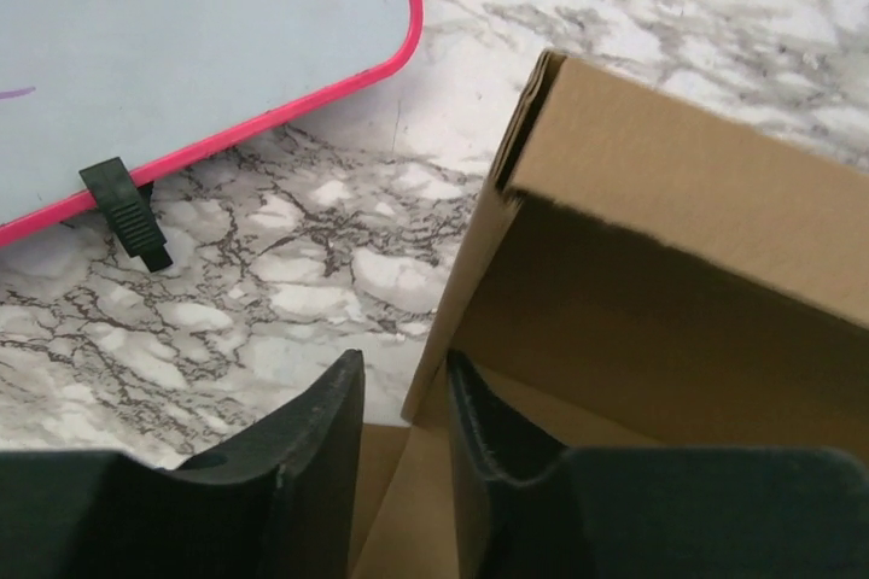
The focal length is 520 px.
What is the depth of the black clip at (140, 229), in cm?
17.5
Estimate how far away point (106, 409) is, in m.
0.17
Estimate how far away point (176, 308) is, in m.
0.19
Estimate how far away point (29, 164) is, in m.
0.16
